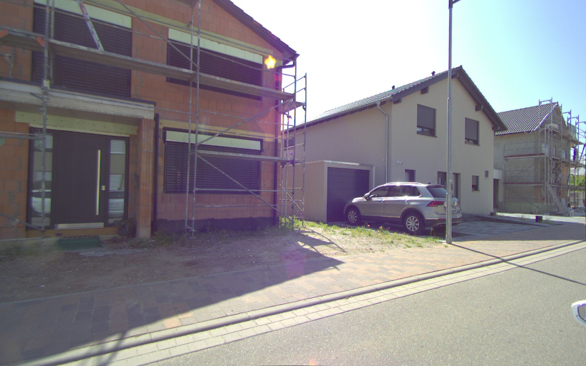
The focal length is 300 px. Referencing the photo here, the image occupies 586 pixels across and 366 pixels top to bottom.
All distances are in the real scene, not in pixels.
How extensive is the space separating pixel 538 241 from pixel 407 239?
396 centimetres

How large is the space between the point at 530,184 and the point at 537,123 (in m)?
4.98

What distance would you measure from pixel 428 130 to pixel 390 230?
7819 millimetres

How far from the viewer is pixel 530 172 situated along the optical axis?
904 inches

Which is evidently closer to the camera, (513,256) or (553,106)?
(513,256)

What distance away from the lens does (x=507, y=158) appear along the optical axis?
24.1 metres

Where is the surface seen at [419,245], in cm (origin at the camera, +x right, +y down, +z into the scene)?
(302, 141, 732)

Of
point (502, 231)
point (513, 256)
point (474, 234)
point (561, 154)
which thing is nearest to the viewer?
point (513, 256)

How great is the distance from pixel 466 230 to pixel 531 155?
18334mm

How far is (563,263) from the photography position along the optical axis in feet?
19.9

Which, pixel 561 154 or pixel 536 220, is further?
pixel 561 154

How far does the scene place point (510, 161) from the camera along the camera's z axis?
24.1 metres

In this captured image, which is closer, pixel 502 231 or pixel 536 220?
pixel 502 231

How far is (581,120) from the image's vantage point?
28.1m

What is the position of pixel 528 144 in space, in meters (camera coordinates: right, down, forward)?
(17.90, -2.99, 23.09)

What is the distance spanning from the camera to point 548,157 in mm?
24141

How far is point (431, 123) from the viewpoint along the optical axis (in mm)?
15423

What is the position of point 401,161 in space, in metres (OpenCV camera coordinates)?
(4.95, -1.08, 14.07)

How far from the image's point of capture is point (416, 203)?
9.56 meters

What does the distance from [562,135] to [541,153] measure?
6.68 meters

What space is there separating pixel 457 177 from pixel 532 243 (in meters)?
9.35

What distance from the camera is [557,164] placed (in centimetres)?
2364

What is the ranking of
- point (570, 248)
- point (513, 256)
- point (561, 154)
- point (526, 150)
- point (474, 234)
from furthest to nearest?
1. point (561, 154)
2. point (526, 150)
3. point (474, 234)
4. point (570, 248)
5. point (513, 256)
